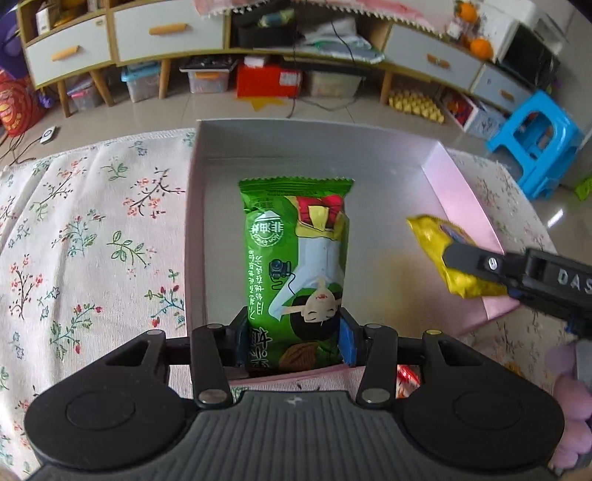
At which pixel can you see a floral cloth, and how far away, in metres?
(92, 241), 0.177 metres

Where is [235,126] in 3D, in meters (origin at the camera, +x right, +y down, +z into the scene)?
(-0.047, -0.102, 0.206)

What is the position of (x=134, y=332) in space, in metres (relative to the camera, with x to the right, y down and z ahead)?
(-0.104, 0.053, 0.153)

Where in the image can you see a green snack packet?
(296,259)

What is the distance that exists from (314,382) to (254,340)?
66 mm

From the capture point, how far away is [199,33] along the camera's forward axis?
0.61m

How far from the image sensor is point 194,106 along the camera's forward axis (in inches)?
31.82

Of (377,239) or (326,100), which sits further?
(326,100)

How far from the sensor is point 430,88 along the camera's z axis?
111.7 cm

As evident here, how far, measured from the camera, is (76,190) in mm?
196

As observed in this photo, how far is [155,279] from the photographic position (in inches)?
6.85

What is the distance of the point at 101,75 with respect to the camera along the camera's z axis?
0.65 m

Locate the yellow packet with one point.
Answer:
(440,252)

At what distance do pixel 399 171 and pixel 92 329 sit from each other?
1.039 feet

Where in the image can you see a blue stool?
(536, 144)

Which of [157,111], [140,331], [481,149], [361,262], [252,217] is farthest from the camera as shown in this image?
[481,149]

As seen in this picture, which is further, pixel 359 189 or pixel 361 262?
pixel 359 189

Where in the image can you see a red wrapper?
[407,377]

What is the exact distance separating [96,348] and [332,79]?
3.401ft

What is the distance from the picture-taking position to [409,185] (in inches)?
10.56

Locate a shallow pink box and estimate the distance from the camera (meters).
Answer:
(462,192), 0.232 meters

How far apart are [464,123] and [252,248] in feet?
4.58

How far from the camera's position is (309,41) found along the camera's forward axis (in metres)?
0.71
